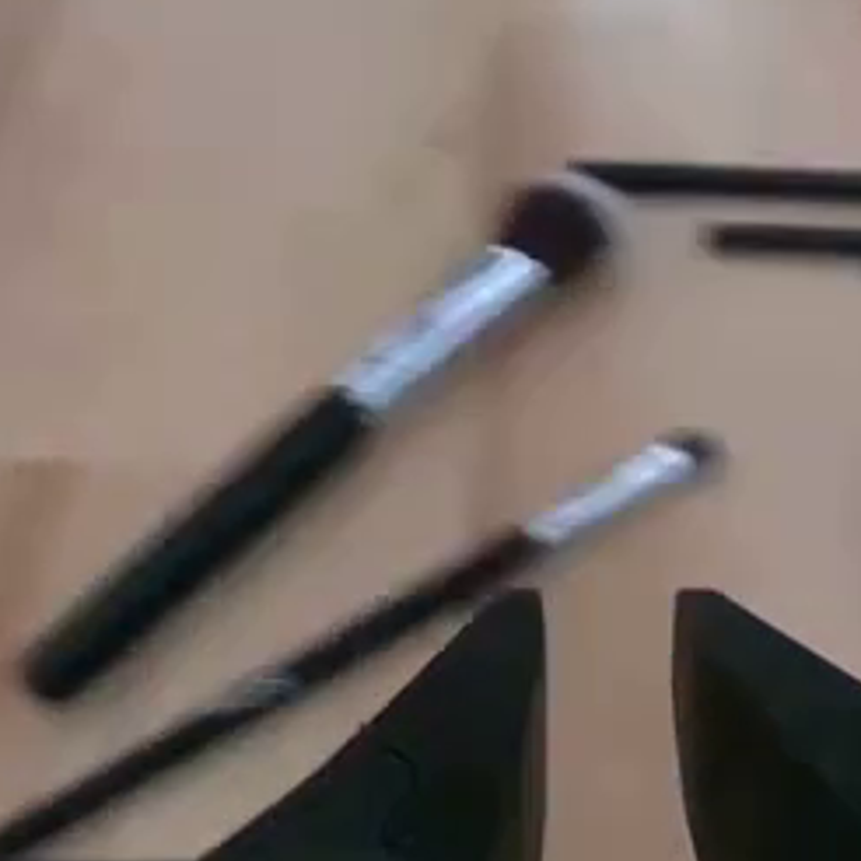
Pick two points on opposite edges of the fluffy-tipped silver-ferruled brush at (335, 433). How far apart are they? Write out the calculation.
Real size ≈ 13.4 cm
Opposite edges: (49, 698), (601, 187)
Size in the image = √((601 − 49)² + (698 − 187)²) = 752 px
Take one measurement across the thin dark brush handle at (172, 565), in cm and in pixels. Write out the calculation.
Real size ≈ 6.7 cm
Opposite edges: (30, 688), (354, 410)
Size in the image = √((354 − 30)² + (688 − 410)²) = 427 px
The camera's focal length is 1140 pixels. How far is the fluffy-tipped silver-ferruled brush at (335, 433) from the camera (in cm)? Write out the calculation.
Distance = focal length × real size / size in the image = 1140 × 13.4 / 752 = 20.3 cm
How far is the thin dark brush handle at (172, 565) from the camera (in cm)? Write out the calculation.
Distance = focal length × real size / size in the image = 1140 × 6.7 / 427 = 17.9 cm
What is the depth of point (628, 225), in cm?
23.4
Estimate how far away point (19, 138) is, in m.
0.25
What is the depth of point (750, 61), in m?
0.27
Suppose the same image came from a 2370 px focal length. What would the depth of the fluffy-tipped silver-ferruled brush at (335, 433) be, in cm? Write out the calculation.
Distance = focal length × real size / size in the image = 2370 × 13.4 / 752 = 42.2 cm
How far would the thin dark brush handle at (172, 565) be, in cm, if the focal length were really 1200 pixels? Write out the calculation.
Distance = focal length × real size / size in the image = 1200 × 6.7 / 427 = 18.8 cm
